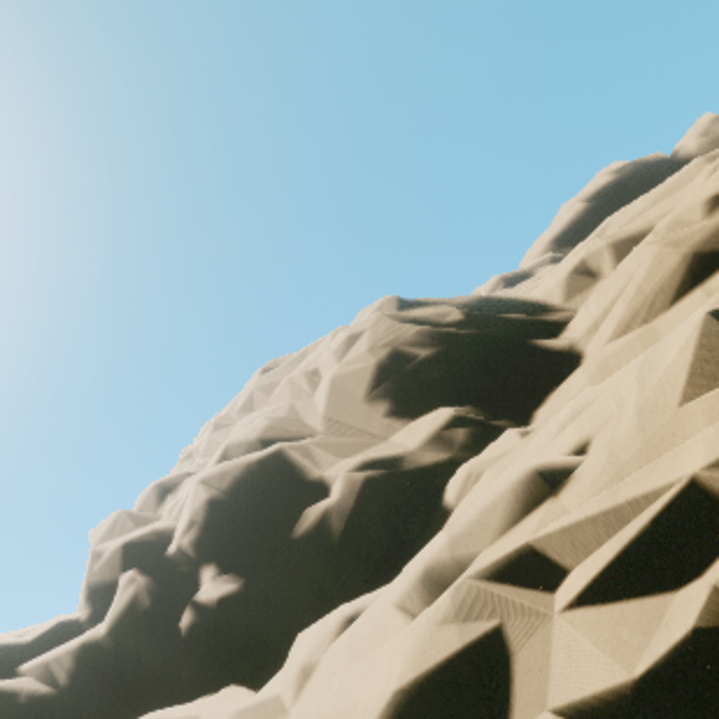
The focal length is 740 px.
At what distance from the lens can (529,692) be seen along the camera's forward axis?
4.35m

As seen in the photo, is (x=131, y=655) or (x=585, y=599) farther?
(x=131, y=655)

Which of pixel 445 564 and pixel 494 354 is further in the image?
pixel 494 354

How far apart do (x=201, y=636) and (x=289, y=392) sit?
6861 millimetres

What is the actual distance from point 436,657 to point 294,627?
224 inches

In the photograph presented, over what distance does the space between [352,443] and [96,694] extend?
5.46 m

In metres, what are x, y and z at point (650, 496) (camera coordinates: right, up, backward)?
(1.69, -0.81, -4.18)

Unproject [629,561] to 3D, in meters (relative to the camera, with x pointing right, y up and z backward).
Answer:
(1.57, -1.19, -4.17)

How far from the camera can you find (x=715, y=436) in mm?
4230

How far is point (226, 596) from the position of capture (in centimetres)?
1029

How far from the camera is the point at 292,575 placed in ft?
33.6

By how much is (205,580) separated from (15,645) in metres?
4.62

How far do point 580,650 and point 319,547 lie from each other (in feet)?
20.9

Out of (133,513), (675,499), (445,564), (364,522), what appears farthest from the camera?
(133,513)

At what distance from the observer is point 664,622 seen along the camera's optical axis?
148 inches

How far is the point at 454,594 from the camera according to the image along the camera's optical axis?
17.0ft

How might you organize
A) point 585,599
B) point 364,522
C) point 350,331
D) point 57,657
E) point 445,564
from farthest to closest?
1. point 350,331
2. point 57,657
3. point 364,522
4. point 445,564
5. point 585,599

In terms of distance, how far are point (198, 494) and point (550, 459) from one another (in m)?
7.78

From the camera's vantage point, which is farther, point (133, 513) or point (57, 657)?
point (133, 513)

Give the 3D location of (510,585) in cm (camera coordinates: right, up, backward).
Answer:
(103, -155, -487)

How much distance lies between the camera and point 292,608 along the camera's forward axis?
10262 millimetres

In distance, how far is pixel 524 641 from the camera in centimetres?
455

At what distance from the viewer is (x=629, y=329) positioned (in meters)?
10.9
